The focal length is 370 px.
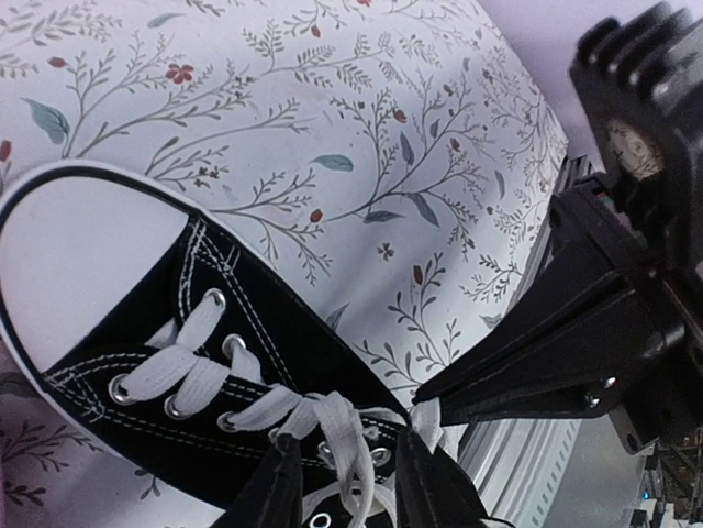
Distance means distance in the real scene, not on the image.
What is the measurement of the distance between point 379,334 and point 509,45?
1.470 feet

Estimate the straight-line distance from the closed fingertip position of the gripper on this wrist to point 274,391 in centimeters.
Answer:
2.8

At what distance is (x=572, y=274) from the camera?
0.104m

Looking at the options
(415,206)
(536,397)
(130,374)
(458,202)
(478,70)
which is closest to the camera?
(130,374)

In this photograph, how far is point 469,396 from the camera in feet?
0.359

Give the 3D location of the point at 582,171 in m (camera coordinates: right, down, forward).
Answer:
(0.344, -0.129, 0.466)

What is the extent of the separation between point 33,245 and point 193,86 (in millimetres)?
113

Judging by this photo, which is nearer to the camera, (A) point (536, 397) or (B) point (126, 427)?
(B) point (126, 427)

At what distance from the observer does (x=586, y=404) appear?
0.370 feet

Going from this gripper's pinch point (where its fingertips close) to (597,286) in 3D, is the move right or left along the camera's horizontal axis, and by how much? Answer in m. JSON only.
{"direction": "right", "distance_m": 0.075}

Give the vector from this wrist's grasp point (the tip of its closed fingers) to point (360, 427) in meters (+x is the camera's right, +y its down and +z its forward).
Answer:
(0.003, -0.002, 0.010)

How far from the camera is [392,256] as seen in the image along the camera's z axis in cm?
20.5

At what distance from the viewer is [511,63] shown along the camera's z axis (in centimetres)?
40.1

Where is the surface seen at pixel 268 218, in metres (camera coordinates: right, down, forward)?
(-0.036, -0.018, 0.168)

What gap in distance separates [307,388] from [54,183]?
0.365 ft

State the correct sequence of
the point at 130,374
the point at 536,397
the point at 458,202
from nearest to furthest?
the point at 130,374
the point at 536,397
the point at 458,202

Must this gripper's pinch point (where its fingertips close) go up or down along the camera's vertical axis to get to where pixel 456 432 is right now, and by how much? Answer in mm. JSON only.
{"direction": "down", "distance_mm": 52}

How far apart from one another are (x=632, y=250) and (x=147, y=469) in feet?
0.550

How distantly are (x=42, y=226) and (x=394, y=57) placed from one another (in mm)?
255

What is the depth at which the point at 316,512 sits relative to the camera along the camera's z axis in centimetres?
10.9

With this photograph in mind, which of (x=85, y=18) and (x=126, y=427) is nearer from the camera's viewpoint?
(x=126, y=427)

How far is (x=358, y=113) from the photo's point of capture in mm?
216

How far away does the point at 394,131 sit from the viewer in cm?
23.1

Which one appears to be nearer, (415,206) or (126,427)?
(126,427)

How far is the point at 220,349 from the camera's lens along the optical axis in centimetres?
11.4

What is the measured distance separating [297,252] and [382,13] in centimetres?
22.5

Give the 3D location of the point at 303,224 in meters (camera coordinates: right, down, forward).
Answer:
(-0.021, -0.016, 0.177)
